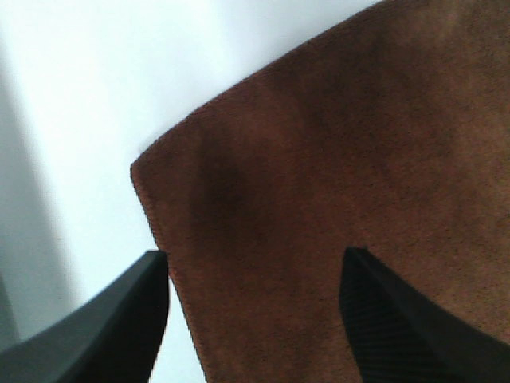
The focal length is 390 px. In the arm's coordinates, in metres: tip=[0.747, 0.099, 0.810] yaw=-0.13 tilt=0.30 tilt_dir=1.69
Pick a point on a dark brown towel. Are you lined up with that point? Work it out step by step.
Dark brown towel: pixel (369, 139)
Going straight down, the gripper lands at: (262, 224)
Offset right in the image ≈ 0.052 m
Offset up in the image ≈ 0.045 m
Image right, in the arm's axes = (cos(yaw), sin(yaw)) = (cos(-0.13), sin(-0.13)) = (0.992, -0.130)
Image up, in the arm's axes = (-sin(yaw), cos(yaw)) = (0.130, 0.992)
Move = offset right × image right + offset up × image up = 0.052 × (0.992, -0.130) + 0.045 × (0.130, 0.992) = (0.057, 0.038) m
Goal = tip + move = (0.747, 0.099) + (0.057, 0.038) = (0.804, 0.137) m
Length of the move = √(0.057² + 0.038²) = 0.069 m
Lined up (within 0.02 m)? 0.069 ≥ 0.02, so no
